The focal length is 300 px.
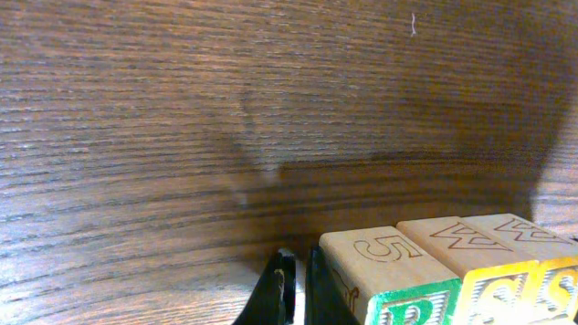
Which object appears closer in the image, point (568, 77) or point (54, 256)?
point (54, 256)

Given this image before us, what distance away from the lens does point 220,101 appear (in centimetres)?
7.9

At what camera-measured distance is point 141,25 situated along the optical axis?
0.225ft

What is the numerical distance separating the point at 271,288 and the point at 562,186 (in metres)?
0.148

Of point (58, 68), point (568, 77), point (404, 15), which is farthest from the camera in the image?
point (568, 77)

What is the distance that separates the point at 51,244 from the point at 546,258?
5.68 inches

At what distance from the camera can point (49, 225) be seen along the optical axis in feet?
0.241

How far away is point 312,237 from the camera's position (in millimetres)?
99

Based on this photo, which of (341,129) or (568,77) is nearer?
(341,129)

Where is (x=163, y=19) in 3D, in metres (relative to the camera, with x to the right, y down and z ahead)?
(-0.030, -0.034, 0.070)

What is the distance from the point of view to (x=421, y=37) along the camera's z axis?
0.092m

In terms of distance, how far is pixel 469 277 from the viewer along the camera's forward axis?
8.3 centimetres

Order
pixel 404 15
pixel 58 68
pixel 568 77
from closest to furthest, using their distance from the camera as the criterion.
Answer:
pixel 58 68
pixel 404 15
pixel 568 77

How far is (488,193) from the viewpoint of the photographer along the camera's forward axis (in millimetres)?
121

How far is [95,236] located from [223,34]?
2.46 inches

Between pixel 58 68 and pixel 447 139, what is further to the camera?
pixel 447 139

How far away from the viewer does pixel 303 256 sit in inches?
3.94

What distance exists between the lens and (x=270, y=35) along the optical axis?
78 mm

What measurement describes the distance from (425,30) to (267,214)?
76 millimetres

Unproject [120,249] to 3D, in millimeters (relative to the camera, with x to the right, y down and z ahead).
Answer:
(-46, 24, 81)

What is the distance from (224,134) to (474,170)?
0.097 meters

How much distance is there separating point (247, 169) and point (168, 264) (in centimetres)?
3.6

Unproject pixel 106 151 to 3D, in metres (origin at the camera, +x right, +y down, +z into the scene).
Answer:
(-0.045, -0.003, 0.073)
